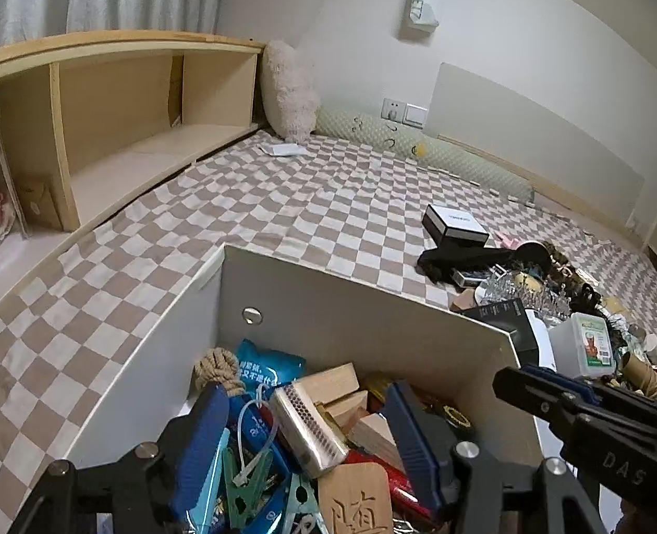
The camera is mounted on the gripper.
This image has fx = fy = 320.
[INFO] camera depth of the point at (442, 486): 6 cm
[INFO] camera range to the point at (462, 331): 25 cm
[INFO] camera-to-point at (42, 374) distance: 20 cm
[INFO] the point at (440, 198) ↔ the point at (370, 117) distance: 45 cm
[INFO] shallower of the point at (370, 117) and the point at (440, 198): the point at (440, 198)
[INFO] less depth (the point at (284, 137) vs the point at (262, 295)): the point at (262, 295)
